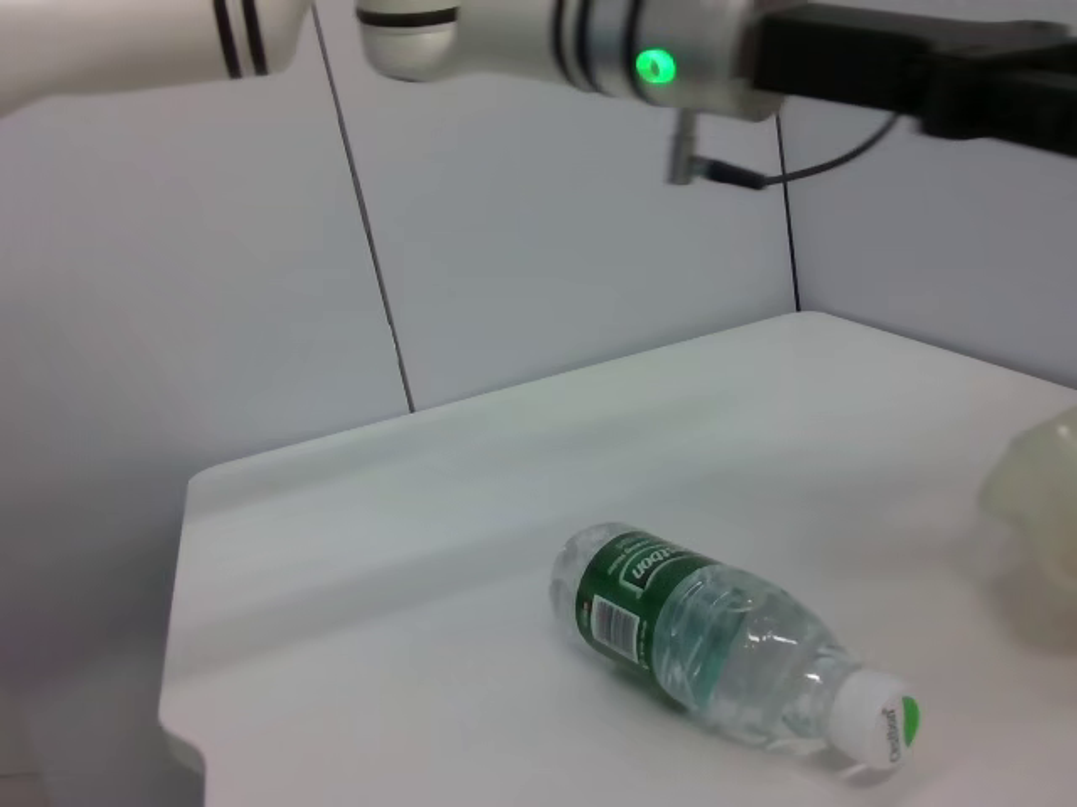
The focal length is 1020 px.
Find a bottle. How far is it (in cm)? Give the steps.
Location: (753, 664)
Edge pixels: (693, 715), (778, 588)
Apparent size = sqrt((778 - 693)^2 + (715 - 588)^2) = 153 px
True size ≈ 6.1 cm
Depth = focal length * true size / apparent size = 1020 * 6.1 / 153 = 40.7 cm
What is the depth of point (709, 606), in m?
0.41
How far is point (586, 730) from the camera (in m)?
0.44
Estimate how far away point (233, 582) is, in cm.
64.7
